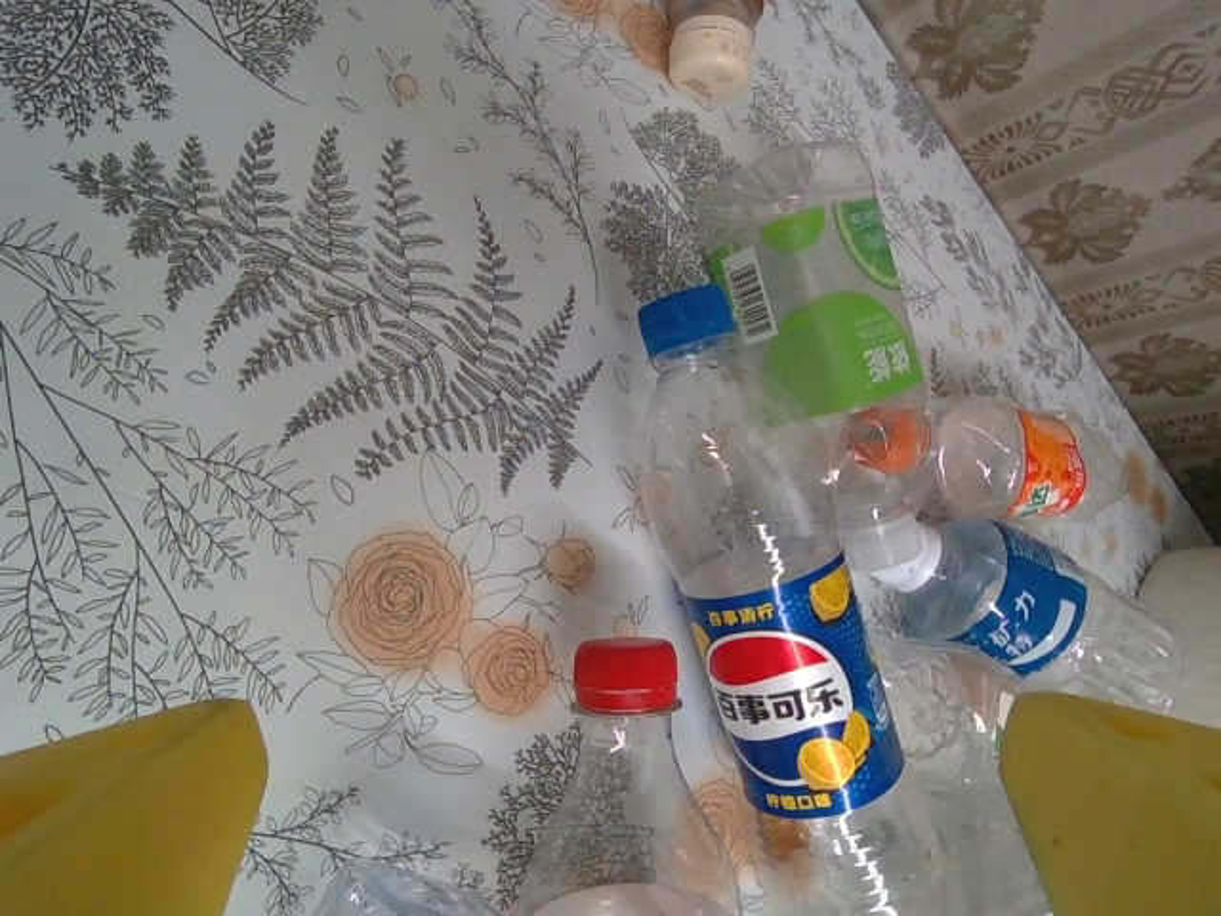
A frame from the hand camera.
(1) Is the blue label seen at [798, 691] too wide to go between the gripper's fingers at their full opening of 10 cm? (Y/N)
Solution: N.
(2) Please state whether the blue label is down or up from the Pepsi bottle in the image frame.
Solution: Down.
(3) With the wrist camera held in place, toward which side should the blue label be moved to centre it horizontally in the image?
Solution: Left.
